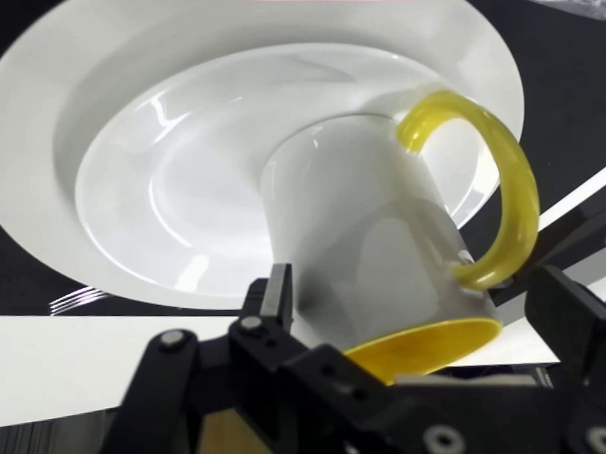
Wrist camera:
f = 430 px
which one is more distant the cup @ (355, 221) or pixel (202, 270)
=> Pixel (202, 270).
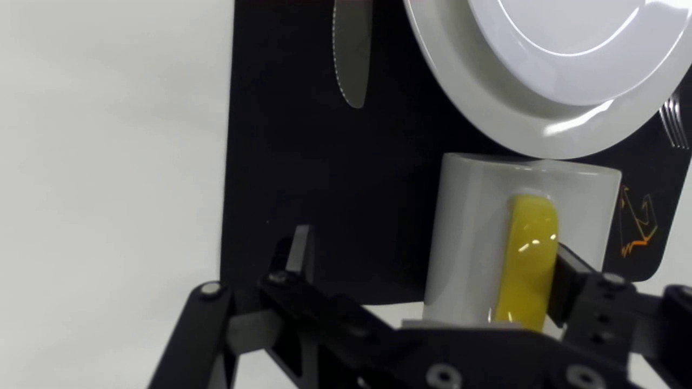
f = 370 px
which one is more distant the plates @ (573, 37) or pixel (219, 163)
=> The plates @ (573, 37).
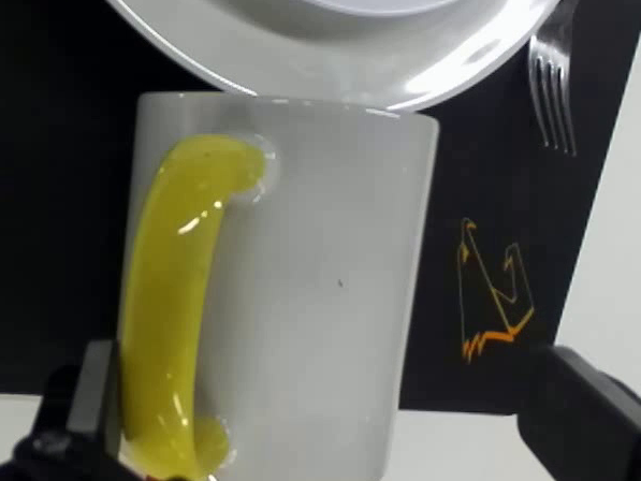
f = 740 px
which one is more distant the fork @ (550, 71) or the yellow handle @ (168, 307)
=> The fork.
